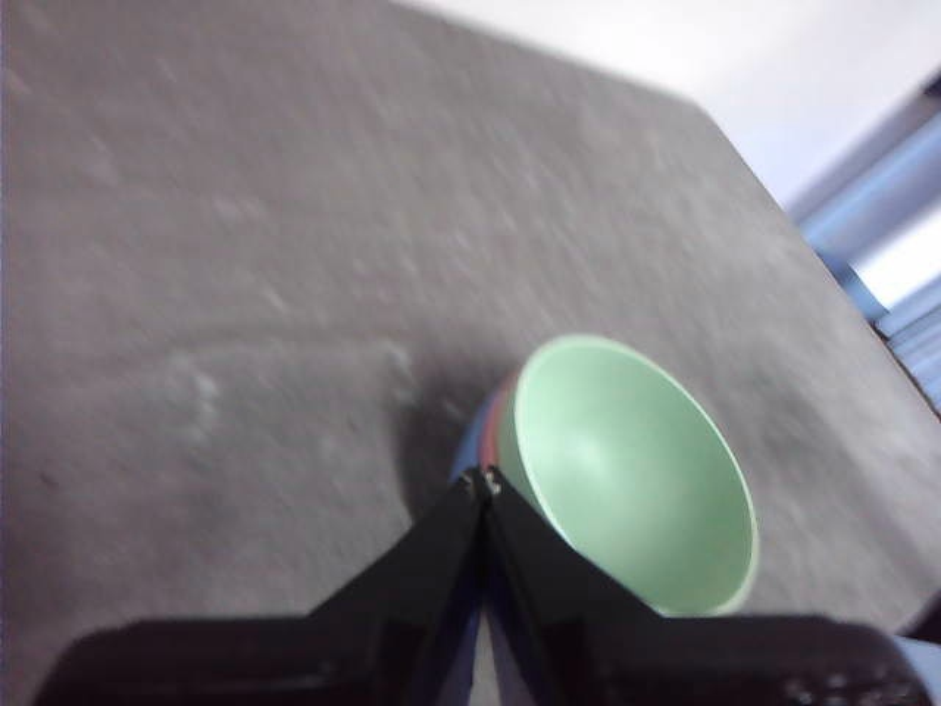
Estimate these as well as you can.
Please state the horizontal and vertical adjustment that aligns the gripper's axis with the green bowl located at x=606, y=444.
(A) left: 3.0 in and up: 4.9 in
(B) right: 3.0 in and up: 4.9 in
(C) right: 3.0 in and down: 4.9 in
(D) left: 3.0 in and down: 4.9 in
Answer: (C)
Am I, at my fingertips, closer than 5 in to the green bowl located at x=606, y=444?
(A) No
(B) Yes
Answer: (A)
